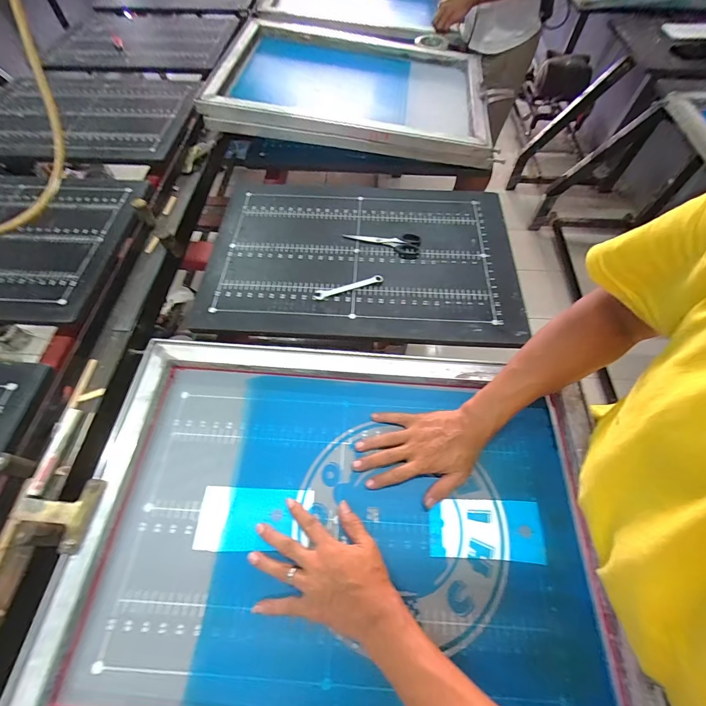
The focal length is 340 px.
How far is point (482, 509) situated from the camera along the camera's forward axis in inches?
17.70

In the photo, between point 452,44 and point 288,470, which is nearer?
point 288,470

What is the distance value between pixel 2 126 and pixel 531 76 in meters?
2.607

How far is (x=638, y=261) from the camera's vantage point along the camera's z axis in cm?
29.5

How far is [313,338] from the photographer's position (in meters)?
0.589

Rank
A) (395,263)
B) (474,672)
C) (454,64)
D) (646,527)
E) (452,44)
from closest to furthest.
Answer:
(646,527), (474,672), (395,263), (454,64), (452,44)

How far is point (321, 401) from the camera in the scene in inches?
20.52

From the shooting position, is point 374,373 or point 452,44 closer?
point 374,373

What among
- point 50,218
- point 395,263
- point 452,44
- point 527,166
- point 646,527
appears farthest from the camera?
point 527,166

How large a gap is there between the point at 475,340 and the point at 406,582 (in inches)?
14.69

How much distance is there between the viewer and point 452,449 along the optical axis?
1.474 feet

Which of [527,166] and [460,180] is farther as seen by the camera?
[527,166]

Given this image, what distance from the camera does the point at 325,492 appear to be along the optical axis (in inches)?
18.10

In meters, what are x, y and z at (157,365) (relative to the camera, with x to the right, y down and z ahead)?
(-0.299, 0.019, 0.522)

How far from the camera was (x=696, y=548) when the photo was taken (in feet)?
0.715

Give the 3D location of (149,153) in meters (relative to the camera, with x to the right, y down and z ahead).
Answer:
(-0.521, -0.510, 0.869)

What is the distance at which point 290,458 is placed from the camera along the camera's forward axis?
48.4 cm

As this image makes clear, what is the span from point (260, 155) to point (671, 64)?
1369 millimetres

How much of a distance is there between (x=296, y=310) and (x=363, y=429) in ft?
0.808

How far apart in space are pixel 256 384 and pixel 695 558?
19.52 inches

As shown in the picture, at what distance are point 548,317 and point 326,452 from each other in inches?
67.99

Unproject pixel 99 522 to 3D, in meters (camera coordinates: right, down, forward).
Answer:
(-0.315, 0.211, 0.423)

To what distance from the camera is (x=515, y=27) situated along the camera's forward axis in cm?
108.3
